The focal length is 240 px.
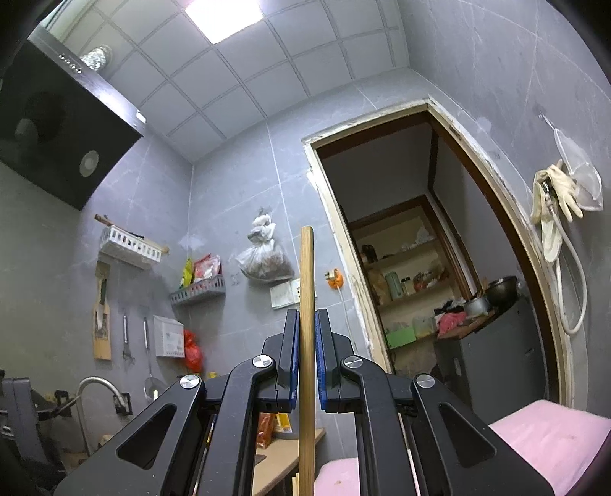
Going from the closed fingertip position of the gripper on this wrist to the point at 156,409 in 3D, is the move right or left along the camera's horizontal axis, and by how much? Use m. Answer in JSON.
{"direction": "left", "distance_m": 0.047}

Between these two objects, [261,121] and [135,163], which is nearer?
[135,163]

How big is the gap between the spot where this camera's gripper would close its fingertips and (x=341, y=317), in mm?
661

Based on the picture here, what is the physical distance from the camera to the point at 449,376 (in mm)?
1038

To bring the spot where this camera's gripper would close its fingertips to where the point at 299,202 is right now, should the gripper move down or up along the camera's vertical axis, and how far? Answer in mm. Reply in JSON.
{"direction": "up", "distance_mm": 254}

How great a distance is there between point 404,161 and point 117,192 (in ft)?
6.41

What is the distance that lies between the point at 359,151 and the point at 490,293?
4.158 feet

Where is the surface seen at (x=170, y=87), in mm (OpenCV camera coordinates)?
(-721, -907, 876)

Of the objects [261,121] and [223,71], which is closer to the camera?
[223,71]

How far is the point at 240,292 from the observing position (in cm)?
92.5

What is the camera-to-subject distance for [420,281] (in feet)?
6.20

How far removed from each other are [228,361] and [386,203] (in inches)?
75.91

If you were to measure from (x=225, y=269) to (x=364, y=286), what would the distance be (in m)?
0.59

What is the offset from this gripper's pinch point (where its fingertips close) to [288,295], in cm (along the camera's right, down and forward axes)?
(-5.2, 10.8, 70.8)

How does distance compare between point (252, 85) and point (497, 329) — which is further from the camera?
point (252, 85)

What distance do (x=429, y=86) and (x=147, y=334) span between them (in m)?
1.83

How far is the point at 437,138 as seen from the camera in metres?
1.30

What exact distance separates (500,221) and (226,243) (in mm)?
1238

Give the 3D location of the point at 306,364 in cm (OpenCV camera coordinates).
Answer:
(0.1, 4.9, 9.7)

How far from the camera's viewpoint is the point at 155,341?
0.74m

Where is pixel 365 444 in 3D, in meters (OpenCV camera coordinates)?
(0.017, 0.052, 0.047)

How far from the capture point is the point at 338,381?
0.07 metres

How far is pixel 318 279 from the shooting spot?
2.707ft

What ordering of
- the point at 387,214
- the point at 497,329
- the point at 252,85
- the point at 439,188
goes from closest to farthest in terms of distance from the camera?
the point at 497,329, the point at 252,85, the point at 439,188, the point at 387,214

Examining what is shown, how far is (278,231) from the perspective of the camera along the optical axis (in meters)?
0.95

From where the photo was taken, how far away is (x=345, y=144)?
44.13 inches

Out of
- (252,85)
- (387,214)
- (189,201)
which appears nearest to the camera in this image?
(252,85)
